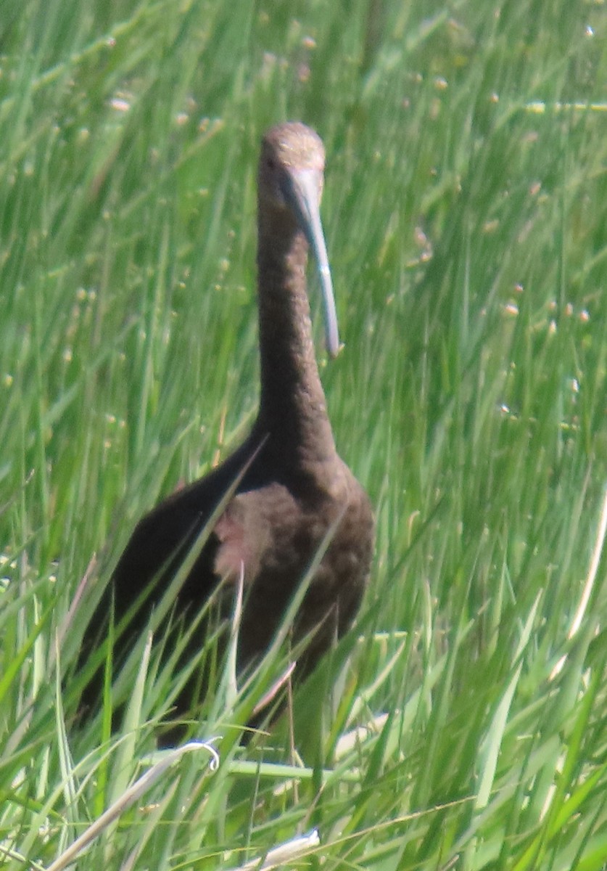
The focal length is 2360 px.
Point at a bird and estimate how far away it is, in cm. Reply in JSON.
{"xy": [270, 457], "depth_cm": 139.8}
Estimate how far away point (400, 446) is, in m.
1.437
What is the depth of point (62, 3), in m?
1.770
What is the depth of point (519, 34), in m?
1.816
